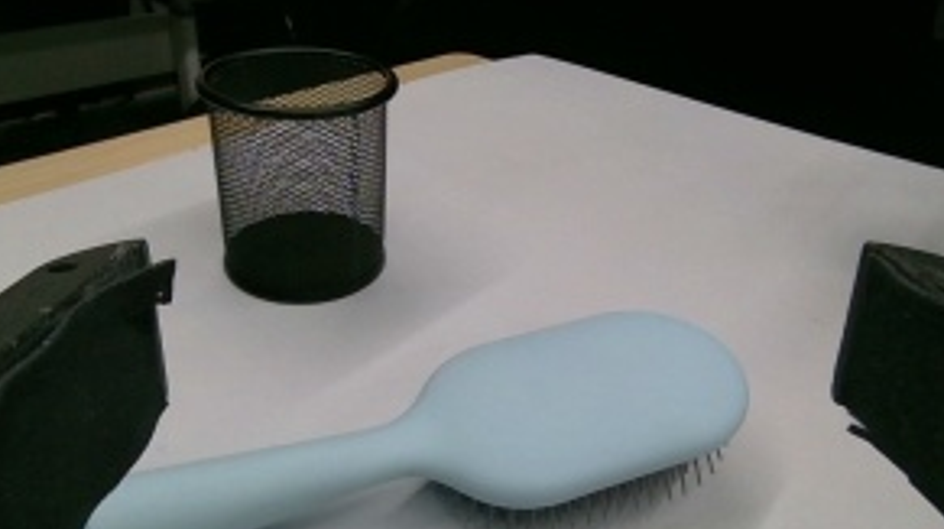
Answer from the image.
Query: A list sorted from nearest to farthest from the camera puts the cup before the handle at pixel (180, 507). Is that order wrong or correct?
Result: wrong
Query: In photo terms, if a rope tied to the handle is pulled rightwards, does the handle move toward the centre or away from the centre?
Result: toward the centre
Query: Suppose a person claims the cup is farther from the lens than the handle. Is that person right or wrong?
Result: right
